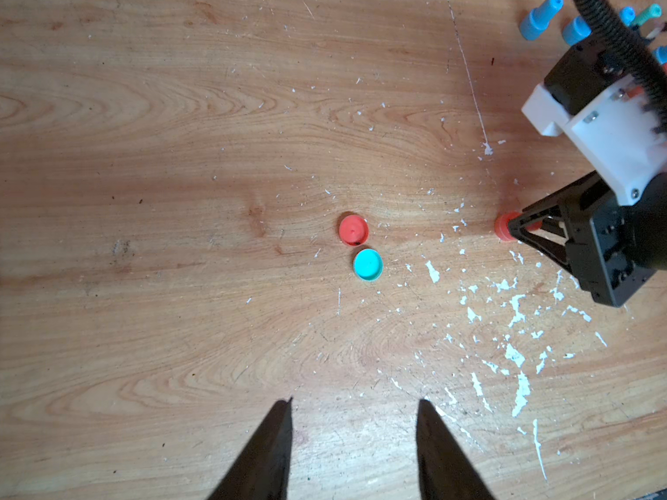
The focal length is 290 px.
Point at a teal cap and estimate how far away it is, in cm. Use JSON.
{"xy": [369, 264], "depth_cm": 26.1}
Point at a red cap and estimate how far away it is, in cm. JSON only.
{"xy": [353, 229], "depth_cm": 26.3}
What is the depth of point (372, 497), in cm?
23.9
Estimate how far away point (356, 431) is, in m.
0.244
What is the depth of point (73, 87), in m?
0.231
